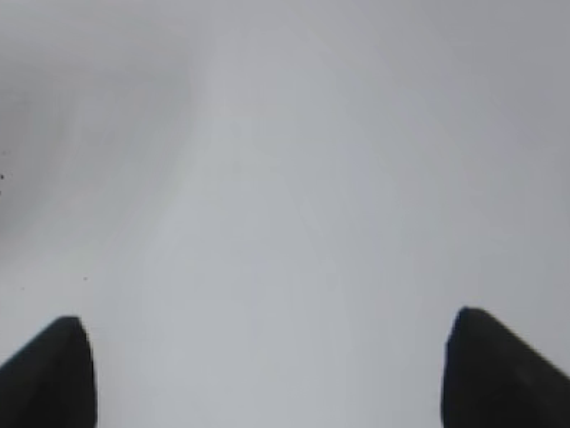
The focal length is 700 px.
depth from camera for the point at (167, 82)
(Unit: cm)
The depth is 47.0 cm.
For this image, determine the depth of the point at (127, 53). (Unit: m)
That's 0.488 m.
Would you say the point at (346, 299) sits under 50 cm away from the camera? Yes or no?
Yes
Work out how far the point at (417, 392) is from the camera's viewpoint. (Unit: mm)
The point at (417, 392) sits about 339 mm away.
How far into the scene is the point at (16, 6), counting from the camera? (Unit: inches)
20.6 in, roughly.
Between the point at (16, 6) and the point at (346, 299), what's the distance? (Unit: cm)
Looks like 34.1 cm.
